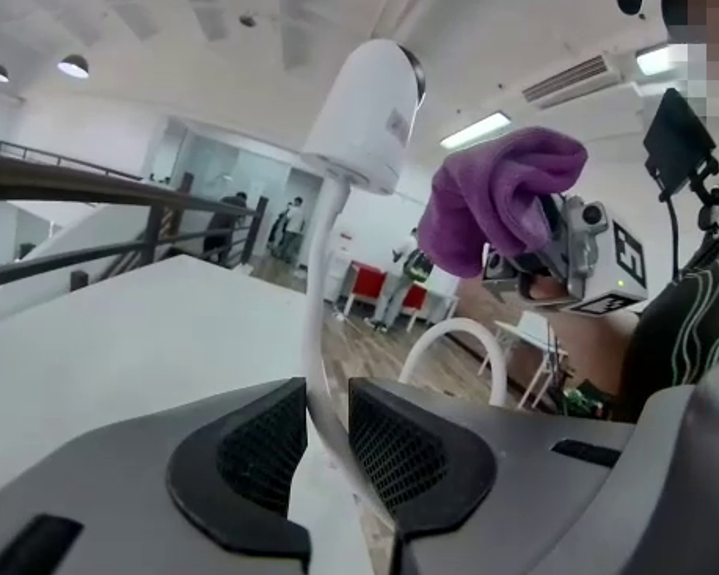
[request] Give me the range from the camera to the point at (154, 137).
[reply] Approx. 314 cm
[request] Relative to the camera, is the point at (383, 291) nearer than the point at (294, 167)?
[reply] Yes
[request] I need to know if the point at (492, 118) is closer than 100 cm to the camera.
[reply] No
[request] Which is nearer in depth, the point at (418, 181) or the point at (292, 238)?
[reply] The point at (418, 181)
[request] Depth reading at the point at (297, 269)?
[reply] Approx. 591 cm
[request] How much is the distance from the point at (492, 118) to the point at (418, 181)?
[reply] Approx. 218 cm
